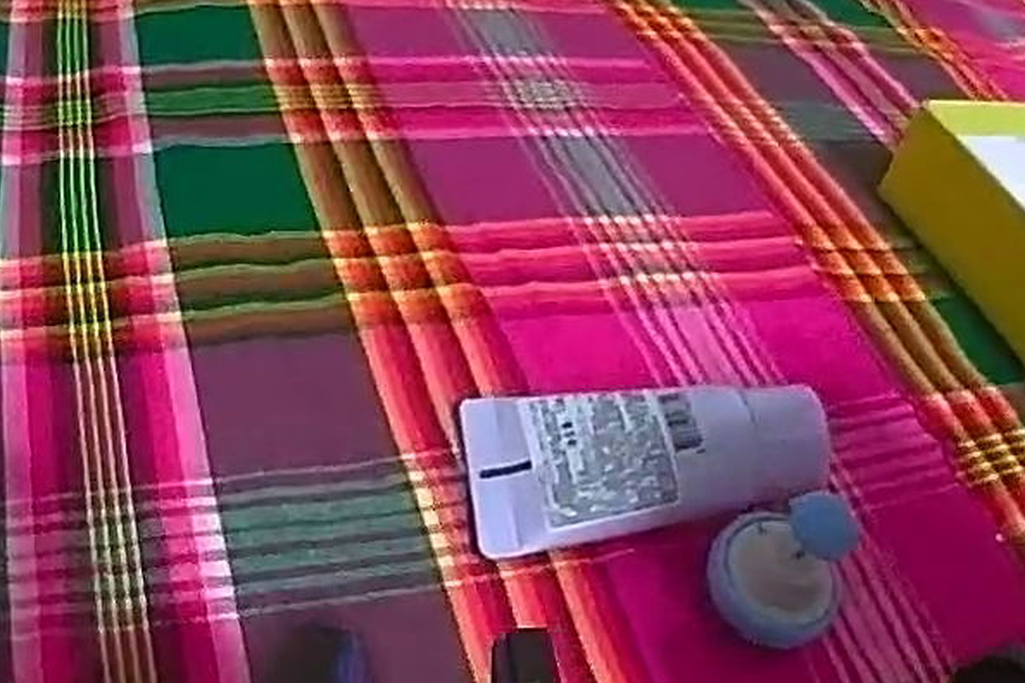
**In the real world, how long is the soft white squeeze tube? I need it in cm.**
6.9 cm

**What's the distance to the soft white squeeze tube from the camera position? I need it in cm.**
19.8 cm

